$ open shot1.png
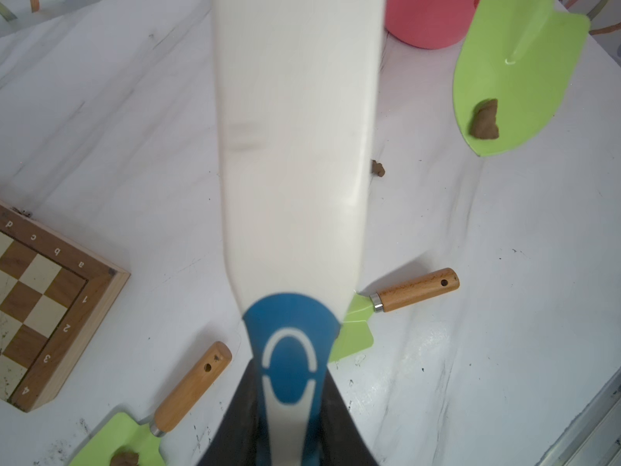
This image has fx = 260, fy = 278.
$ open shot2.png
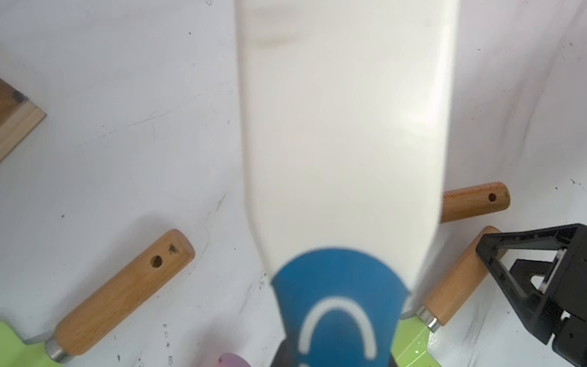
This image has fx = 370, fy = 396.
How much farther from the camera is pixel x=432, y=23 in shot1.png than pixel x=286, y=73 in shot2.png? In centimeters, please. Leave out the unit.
29.3

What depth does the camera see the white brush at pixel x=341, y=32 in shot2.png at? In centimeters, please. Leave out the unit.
4.7

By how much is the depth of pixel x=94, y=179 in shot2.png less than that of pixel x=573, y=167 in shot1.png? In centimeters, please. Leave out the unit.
12.9

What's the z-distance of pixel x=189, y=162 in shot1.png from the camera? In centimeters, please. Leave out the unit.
28.9

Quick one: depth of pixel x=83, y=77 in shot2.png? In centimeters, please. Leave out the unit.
26.6

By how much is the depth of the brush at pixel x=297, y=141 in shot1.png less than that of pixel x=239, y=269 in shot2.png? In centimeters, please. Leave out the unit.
21.4

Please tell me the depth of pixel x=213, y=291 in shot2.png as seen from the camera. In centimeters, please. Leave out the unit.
26.0

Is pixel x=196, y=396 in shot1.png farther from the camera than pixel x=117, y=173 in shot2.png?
No

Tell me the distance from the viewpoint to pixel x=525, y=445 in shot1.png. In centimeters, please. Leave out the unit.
29.5

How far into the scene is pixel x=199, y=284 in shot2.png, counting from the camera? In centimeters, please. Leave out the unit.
25.9

